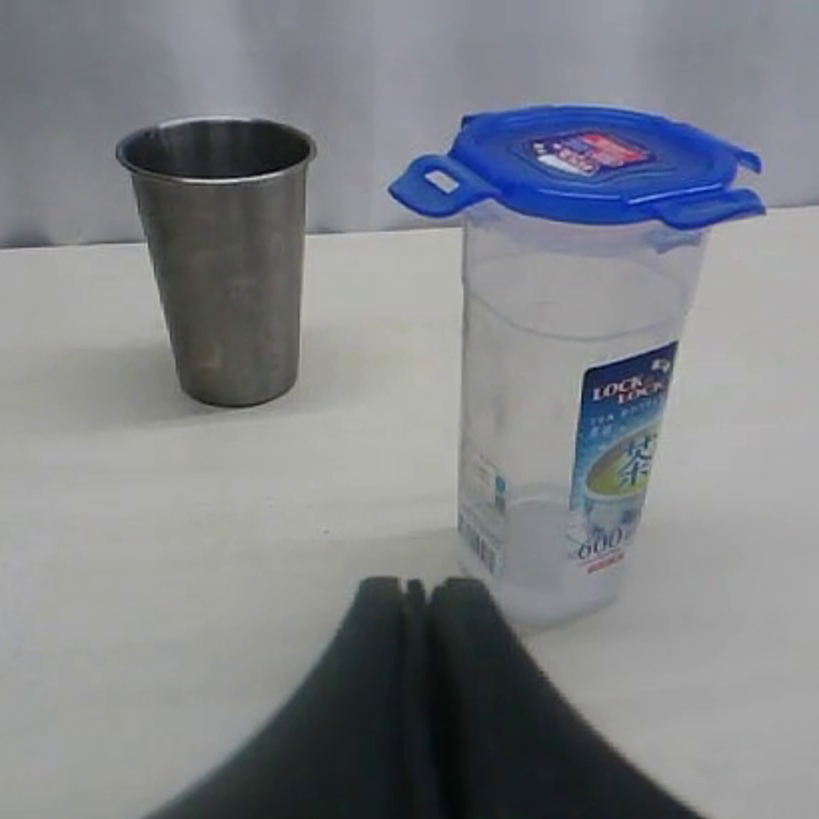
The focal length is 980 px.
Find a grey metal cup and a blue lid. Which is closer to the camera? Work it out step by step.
Grey metal cup: pixel (226, 234), depth: about 43.0 cm
Blue lid: pixel (572, 164), depth: about 28.1 cm
Depths: 28.1 < 43.0
Closer to the camera: blue lid
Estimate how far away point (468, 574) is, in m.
0.388
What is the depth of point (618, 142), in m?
0.298
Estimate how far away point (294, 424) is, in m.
0.483
